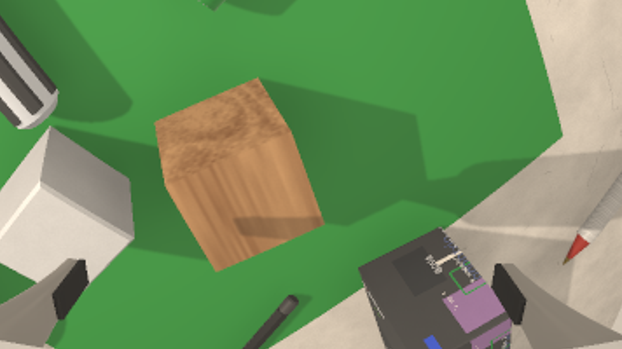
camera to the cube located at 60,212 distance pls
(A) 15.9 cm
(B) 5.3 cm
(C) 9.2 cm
A
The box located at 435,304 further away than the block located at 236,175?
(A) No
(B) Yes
B
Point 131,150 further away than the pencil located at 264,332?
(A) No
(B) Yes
A
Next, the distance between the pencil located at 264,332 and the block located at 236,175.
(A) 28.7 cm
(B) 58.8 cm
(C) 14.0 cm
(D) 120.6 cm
C
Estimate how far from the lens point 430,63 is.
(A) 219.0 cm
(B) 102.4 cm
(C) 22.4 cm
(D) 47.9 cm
C
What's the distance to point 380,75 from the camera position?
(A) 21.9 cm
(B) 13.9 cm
A
